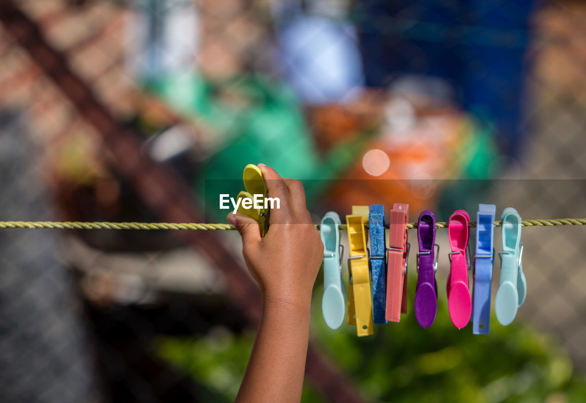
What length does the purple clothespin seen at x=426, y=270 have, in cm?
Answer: I make the purple clothespin seen at x=426, y=270 about 7.0 centimeters.
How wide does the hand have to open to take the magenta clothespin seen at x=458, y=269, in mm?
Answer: 12 millimeters
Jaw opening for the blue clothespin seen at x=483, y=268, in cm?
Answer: 1.0 centimeters
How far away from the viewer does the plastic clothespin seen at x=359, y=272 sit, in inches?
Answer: Approximately 13.5 inches.
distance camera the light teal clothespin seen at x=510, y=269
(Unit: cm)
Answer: About 33.8 centimeters.
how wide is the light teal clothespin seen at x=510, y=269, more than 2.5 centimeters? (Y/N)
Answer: N
